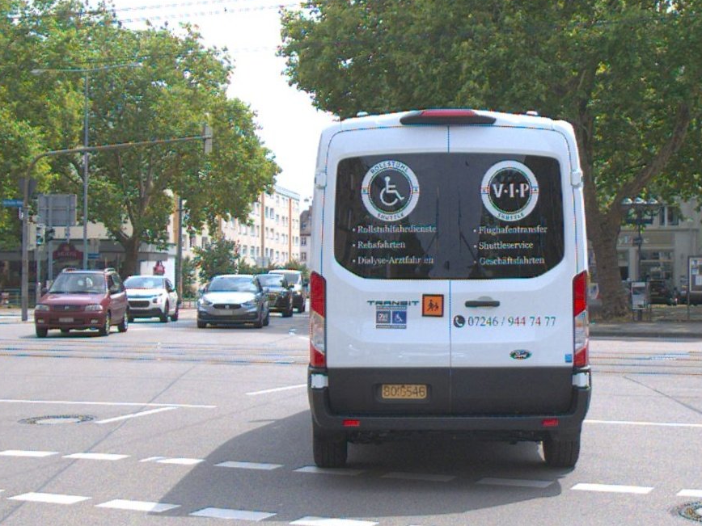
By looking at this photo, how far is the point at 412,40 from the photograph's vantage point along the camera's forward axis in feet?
129

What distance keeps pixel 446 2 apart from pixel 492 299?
1228 inches

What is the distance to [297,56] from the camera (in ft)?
143

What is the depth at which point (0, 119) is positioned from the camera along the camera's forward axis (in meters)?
59.4

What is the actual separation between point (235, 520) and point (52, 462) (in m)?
3.06

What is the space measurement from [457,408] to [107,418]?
19.2 ft

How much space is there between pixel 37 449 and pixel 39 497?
2546 mm

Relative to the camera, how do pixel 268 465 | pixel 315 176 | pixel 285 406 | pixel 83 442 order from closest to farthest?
1. pixel 315 176
2. pixel 268 465
3. pixel 83 442
4. pixel 285 406

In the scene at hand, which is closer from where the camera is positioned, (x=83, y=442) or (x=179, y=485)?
(x=179, y=485)

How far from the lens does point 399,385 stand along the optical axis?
860cm

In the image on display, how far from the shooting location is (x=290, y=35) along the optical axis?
42.2 m

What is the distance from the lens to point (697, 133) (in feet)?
170

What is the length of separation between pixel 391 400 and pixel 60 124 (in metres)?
67.3

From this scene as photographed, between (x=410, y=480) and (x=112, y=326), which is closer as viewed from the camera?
(x=410, y=480)

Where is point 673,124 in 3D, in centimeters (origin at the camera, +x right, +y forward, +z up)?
(1302, 5231, 532)

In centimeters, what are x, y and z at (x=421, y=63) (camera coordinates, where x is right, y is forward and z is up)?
(212, 3904, 571)

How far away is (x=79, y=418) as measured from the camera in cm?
1365

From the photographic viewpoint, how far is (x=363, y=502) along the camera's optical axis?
8.47 m

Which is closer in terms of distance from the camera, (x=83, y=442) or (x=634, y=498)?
(x=634, y=498)

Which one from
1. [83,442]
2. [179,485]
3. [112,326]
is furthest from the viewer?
[112,326]

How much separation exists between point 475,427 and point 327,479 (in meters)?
1.36

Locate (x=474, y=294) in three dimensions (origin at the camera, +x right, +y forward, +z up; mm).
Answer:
(814, 8560, -196)

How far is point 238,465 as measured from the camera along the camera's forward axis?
10045mm
